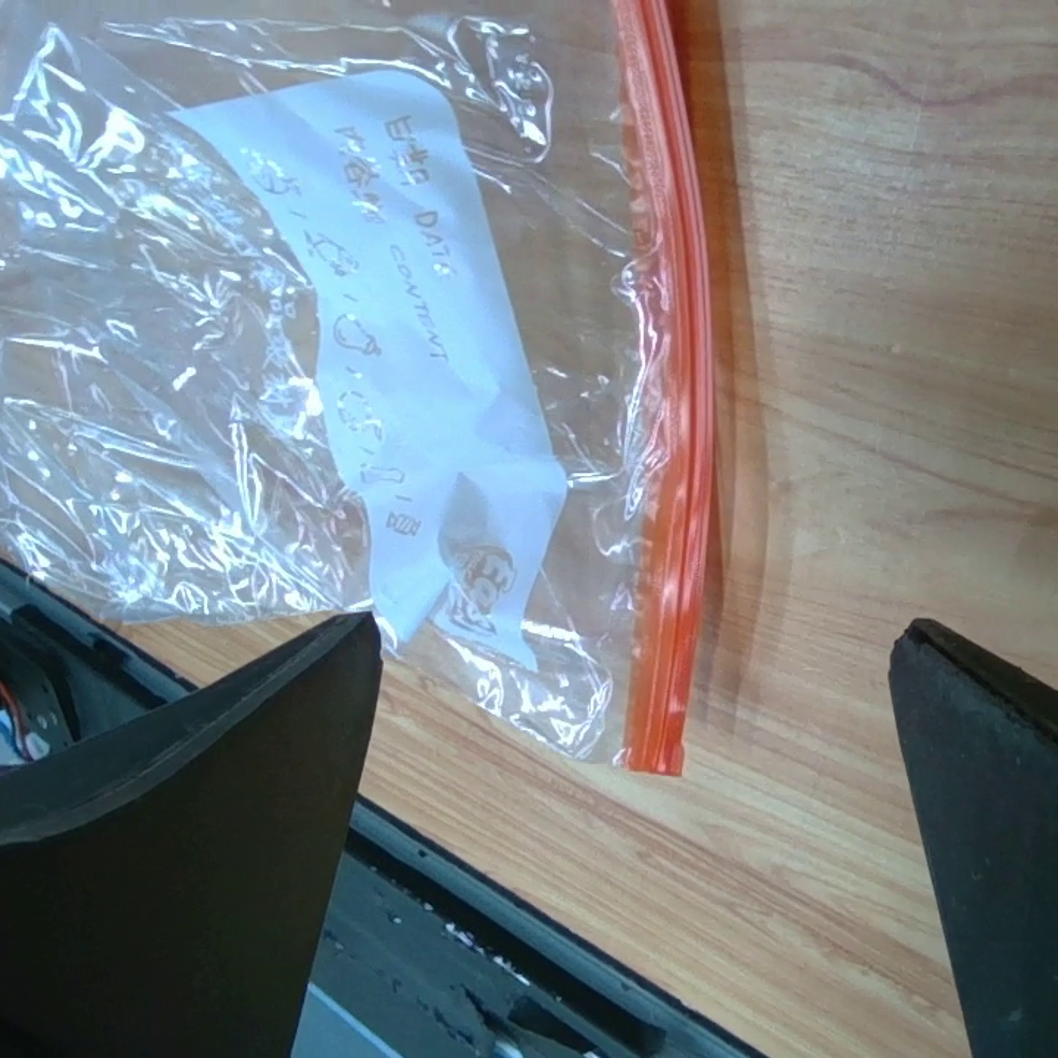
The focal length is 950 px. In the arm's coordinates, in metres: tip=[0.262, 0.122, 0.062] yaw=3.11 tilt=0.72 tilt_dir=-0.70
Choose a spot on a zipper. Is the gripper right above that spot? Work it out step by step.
Zipper: at (667, 637)
Spot straight below the gripper: (776, 518)
Error right in the picture: about -0.016 m
Error up in the picture: about -0.027 m
Picture right, in the arm's axes = (cos(yaw), sin(yaw)) = (cos(3.11), sin(3.11)) = (-1.000, 0.032)
Picture up, in the arm's axes = (-sin(yaw), cos(yaw)) = (-0.032, -1.000)
Move = error right * picture right + error up * picture up = -0.016 * (-1.000, 0.032) + (-0.027) * (-0.032, -1.000) = (0.017, 0.026) m
Goal = tip + move = (0.262, 0.122) + (0.017, 0.026) = (0.279, 0.148) m
Length of the move = sqrt(0.017^2 + 0.026^2) = 0.031 m
Lined up (within 0.02 m)? 0.031 >= 0.02, so no
